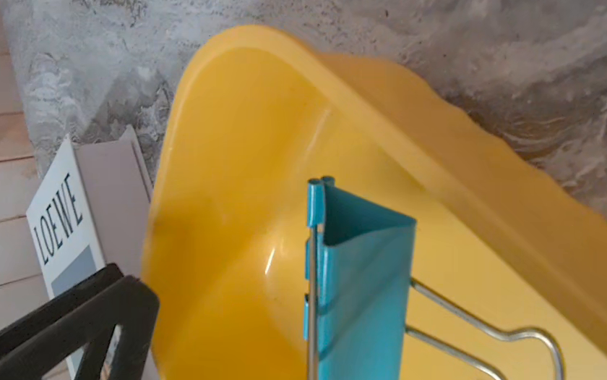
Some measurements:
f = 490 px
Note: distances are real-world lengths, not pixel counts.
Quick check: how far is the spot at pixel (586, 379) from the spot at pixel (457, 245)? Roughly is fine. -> approximately 5 centimeters
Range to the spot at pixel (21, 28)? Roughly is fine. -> approximately 50 centimeters
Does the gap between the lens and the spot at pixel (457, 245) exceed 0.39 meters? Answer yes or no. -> no
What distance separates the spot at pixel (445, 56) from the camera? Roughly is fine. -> approximately 16 centimeters
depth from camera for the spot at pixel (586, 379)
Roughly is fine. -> approximately 15 centimeters
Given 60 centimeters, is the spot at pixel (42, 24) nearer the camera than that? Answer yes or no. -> yes
